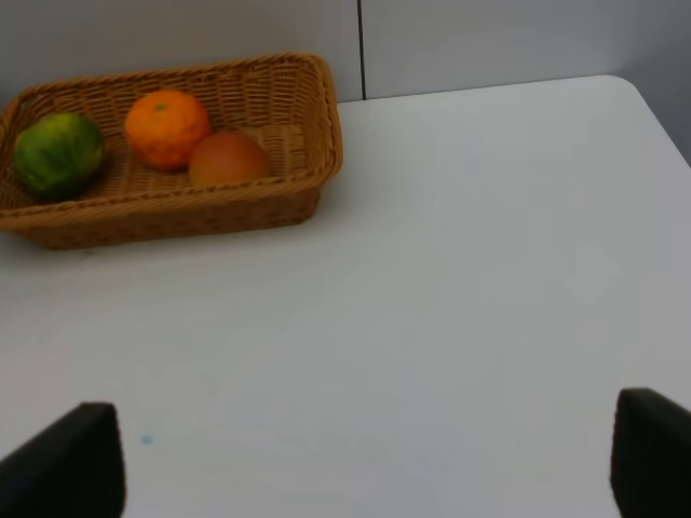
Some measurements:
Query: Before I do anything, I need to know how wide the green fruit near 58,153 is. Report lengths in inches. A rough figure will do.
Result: 3 in
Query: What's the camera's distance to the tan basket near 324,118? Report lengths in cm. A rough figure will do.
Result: 55 cm
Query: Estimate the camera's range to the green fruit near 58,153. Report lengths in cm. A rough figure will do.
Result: 53 cm
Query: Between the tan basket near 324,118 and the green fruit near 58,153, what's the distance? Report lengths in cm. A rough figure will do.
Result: 22 cm
